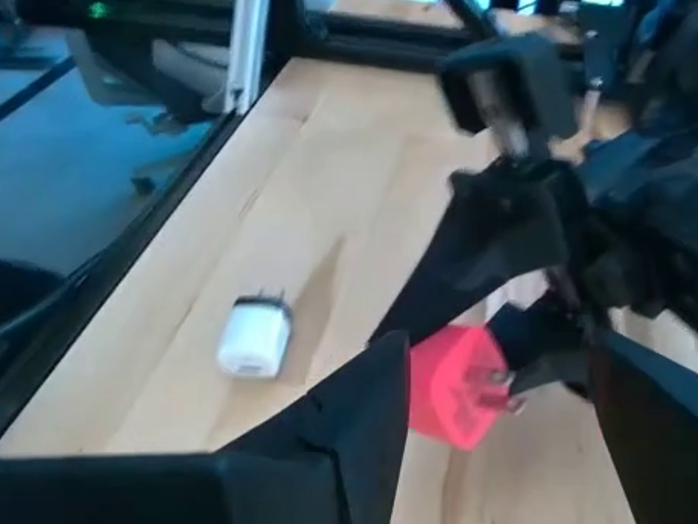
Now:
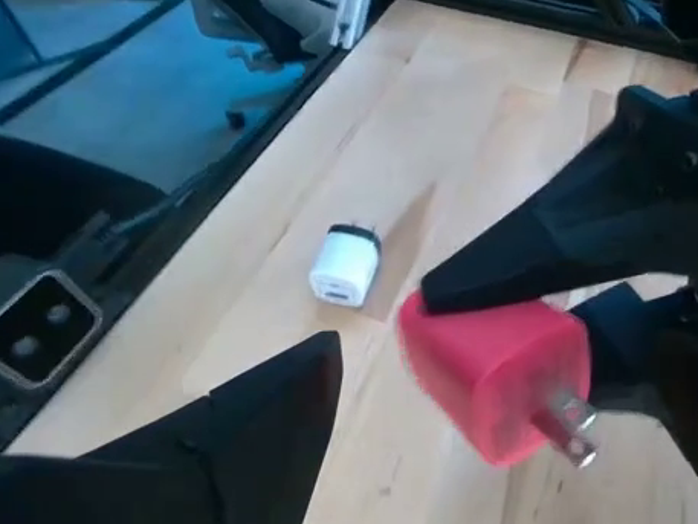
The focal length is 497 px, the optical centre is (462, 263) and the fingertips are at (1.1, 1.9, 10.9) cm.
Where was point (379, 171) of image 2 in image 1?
[284, 235]
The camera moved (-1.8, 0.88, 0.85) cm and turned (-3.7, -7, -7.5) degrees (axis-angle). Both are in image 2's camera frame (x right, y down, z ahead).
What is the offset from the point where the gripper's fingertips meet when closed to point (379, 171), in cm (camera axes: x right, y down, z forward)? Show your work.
Same point in image 1: (284, 235)
Lens distortion: small
With the camera's turn undone = (284, 235) rotated by (3.7, 7, 7.5) degrees = (356, 186)
Disparity in x = 356 - 379 = -23 px
Pixels from centre = 356 - 462 = -106 px
Depth = (focal length × move right - pixels from centre × move ahead) / disparity = (497 × (-1.8) - (-106) × 0.85) / (-23) = (-894.6 - (-90.1)) / (-23) = -804.5 / (-23) = 35.0 cm
Right of the camera = (x - centre x) × depth / focal length = (379 - 462) × 35.0 / 497 = -5.8 cm
Down from the camera = (y - centre y) × depth / focal length = (171 - 263) × 35.0 / 497 = -6.5 cm
Offset = (right, down, depth) - fingertips = (-5.8, -6.5, 35.0) - (1.1, 1.9, 10.9) = (-6.9, -8.4, 24.1) cm
Would closing now pinch that exact spot? no
